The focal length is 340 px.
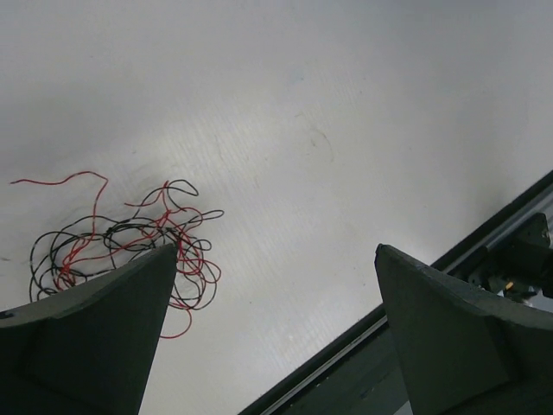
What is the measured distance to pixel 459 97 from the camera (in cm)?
45.5

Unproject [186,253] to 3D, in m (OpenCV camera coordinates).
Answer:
(-0.091, 0.040, 0.335)

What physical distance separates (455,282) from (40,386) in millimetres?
105

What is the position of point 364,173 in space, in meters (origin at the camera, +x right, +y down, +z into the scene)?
(0.103, -0.048, 0.408)

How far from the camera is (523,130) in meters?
0.519

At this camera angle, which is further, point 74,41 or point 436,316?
point 74,41

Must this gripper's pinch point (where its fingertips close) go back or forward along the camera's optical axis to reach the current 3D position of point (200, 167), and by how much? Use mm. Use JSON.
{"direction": "forward", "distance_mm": 179}

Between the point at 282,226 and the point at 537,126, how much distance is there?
463 mm

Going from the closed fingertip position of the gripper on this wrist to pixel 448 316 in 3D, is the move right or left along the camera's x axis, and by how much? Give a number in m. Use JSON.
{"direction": "right", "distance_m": 0.045}

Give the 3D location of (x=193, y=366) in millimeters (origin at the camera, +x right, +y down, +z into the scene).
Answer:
(-90, 161, 355)

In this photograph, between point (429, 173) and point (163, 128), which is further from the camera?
point (429, 173)

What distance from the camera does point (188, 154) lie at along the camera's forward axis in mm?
322

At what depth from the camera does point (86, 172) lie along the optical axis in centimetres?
28.9

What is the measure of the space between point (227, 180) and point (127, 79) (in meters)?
0.126

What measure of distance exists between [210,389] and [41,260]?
21.4 cm

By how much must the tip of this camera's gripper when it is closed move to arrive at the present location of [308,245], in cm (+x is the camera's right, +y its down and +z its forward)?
(3.6, 2.1, 24.2)

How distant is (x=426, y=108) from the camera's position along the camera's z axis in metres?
0.433

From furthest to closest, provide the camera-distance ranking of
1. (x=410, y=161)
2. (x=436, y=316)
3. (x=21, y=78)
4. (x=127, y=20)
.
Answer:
(x=410, y=161)
(x=127, y=20)
(x=21, y=78)
(x=436, y=316)

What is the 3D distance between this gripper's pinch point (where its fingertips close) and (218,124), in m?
0.215

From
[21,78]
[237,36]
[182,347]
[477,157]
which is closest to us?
[21,78]

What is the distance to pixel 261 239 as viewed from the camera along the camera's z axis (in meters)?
0.366

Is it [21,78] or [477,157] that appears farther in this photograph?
[477,157]

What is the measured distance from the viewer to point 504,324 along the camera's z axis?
65 mm

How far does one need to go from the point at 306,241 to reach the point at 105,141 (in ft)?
0.744

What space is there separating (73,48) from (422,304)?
31.5 centimetres

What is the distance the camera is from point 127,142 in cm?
29.9

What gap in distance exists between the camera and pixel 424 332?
0.328ft
